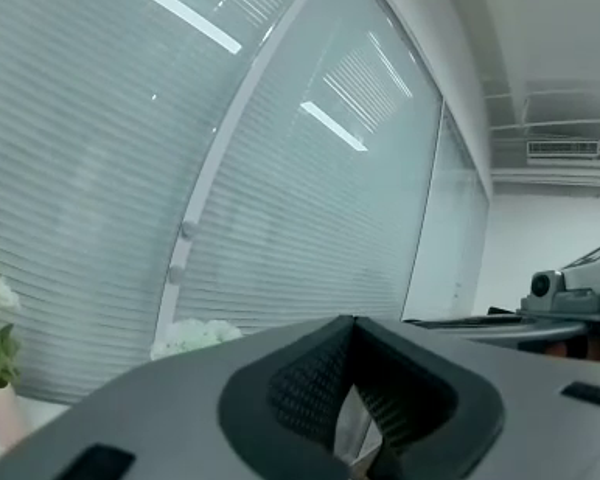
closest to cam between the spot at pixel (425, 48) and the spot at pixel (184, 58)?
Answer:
The spot at pixel (184, 58) is closer to the camera.
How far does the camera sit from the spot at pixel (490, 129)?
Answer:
233.6 cm or so.
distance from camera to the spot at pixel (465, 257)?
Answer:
The depth is 197.1 cm.
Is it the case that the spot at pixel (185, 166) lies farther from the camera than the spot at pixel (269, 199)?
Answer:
No.
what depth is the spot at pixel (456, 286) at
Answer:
185.1 cm.
